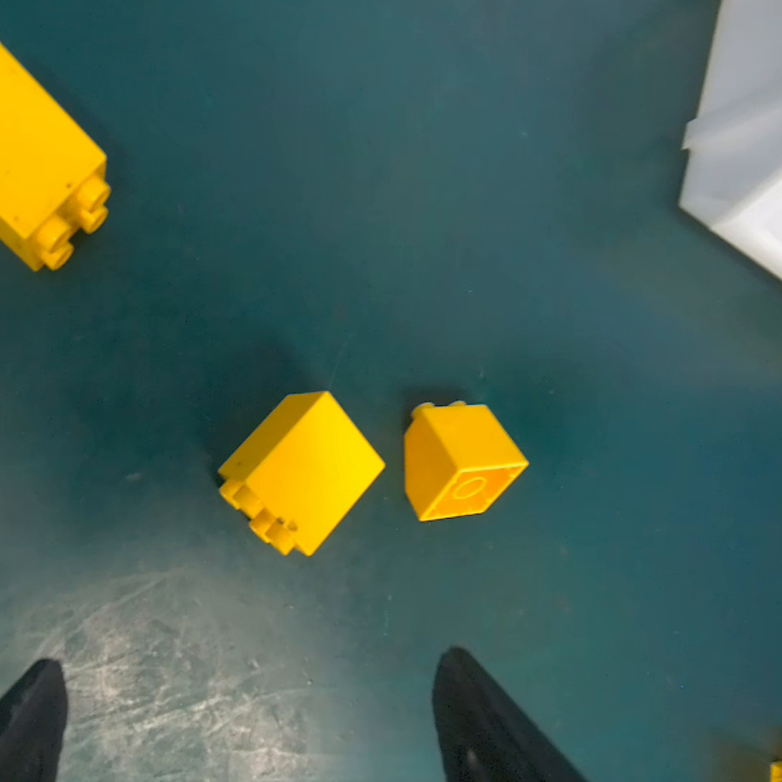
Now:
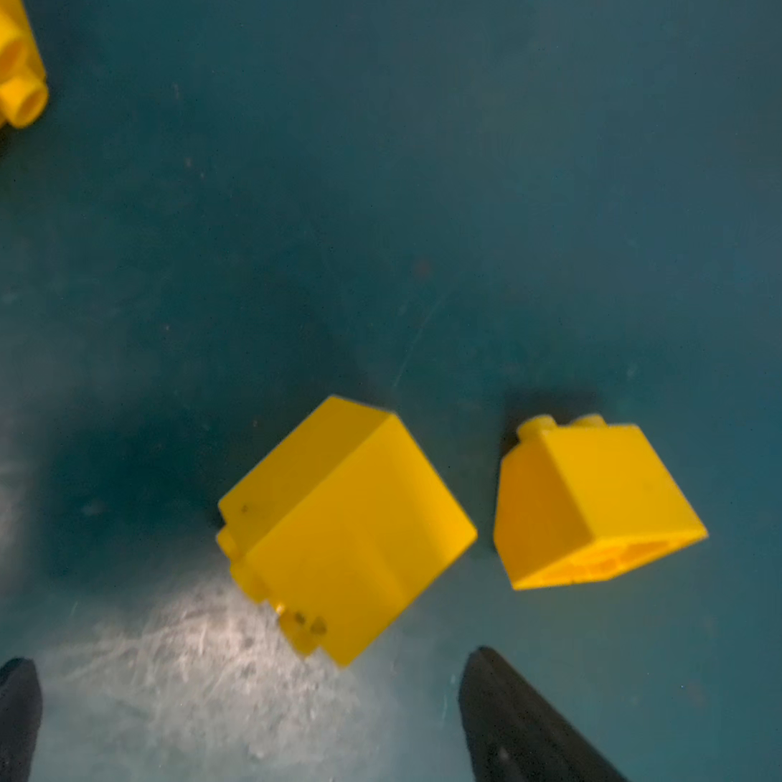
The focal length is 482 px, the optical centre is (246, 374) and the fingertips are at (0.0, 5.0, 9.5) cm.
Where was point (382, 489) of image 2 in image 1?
[323, 438]
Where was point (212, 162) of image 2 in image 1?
[203, 249]
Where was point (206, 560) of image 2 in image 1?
[212, 514]
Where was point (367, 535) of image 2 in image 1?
[317, 466]
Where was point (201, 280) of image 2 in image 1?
[200, 323]
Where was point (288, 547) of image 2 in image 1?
[270, 474]
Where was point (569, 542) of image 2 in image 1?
[446, 476]
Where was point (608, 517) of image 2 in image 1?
[467, 456]
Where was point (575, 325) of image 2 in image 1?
[441, 344]
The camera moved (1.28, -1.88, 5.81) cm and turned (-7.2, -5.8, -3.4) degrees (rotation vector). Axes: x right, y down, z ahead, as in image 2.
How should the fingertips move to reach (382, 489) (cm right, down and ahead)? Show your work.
Same point in image 1: (323, 438)
Lens distortion: small
With the camera's turn undone = (323, 438) rotated by (7.2, 5.8, 3.4) degrees = (371, 384)
Shift in y = 384 − 489 = -105 px
Pixels from centre = 384 − 374 = 10 px
Depth = (focal length × move down − pixels from centre × move ahead) / shift = (482 × (-1.88) − 10 × 5.81) / (-105) = (-906.16 − 58.1) / (-105) = -964.26 / (-105) = 9.2 cm
Right of the camera = (x − centre x) × depth / focal length = (382 − 246) × 9.2 / 482 = 2.6 cm
Down from the camera = (y − centre y) × depth / focal length = (489 − 374) × 9.2 / 482 = 2.2 cm
Offset = (right, down, depth) − fingertips = (2.6, 2.2, 9.2) − (0.0, 5.0, 9.5) = (2.6, -2.8, -0.3) cm
Would closing now pinch that exact spot? no
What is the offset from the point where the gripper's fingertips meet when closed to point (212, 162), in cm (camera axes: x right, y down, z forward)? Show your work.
Same point in image 1: (203, 249)
Lens distortion: small
With the camera's turn undone = (203, 249) rotated by (7.2, 5.8, 3.4) degrees = (261, 181)
Shift in x = 261 − 212 = 49 px
Pixels from centre = 261 − 246 = 15 px
Depth = (focal length × move right − pixels from centre × move ahead) / shift = (482 × 1.28 − 15 × 5.81) / 49 = (616.96 − 87.15) / 49 = 529.81 / 49 = 10.8 cm
Right of the camera ≈ -0.8 cm
Down from the camera ≈ -4.4 cm
Offset = (right, down, depth) − fingertips = (-0.8, -4.4, 10.8) − (0.0, 5.0, 9.5) = (-0.8, -9.4, 1.3) cm
Would closing now pinch that exact spot? no
